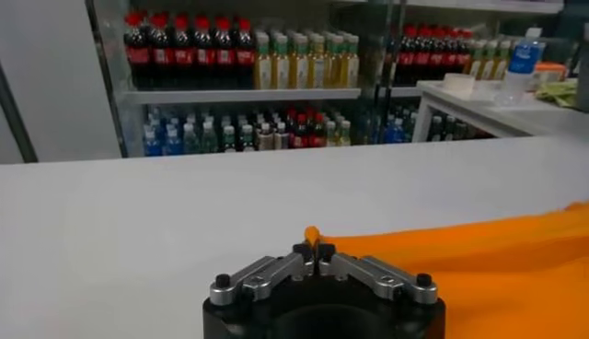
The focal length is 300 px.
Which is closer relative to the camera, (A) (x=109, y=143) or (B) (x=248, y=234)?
(B) (x=248, y=234)

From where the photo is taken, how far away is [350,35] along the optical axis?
3.903 feet

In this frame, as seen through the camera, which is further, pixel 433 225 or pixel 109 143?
pixel 109 143

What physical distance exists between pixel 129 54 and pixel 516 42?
161.2 cm

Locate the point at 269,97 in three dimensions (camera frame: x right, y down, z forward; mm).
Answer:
(-96, -290, 1145)

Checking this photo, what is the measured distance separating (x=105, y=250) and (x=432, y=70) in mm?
1402

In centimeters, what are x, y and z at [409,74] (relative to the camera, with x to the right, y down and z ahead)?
(49.6, -43.3, 131.1)

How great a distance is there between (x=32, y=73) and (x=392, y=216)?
1.781 m

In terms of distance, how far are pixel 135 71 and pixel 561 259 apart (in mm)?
1178

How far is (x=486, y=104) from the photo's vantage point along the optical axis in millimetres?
891

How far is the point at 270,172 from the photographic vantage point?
0.443 metres

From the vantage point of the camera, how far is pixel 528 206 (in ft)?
1.303

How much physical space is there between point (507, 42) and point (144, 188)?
162.2 centimetres

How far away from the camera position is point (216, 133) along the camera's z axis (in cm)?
124.0

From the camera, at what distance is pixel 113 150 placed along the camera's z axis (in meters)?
1.654

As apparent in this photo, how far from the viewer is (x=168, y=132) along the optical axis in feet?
3.730

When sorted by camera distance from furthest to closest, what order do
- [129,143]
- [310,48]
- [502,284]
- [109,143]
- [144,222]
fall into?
1. [109,143]
2. [310,48]
3. [129,143]
4. [144,222]
5. [502,284]

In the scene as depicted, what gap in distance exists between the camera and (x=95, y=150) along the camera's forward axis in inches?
64.44

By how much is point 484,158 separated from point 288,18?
112.7cm

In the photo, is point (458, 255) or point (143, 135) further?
point (143, 135)

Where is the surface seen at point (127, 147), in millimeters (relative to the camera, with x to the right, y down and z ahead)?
(-578, -91, 1043)

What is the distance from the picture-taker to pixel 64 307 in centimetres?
23.7

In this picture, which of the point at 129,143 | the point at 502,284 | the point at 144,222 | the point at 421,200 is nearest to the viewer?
the point at 502,284
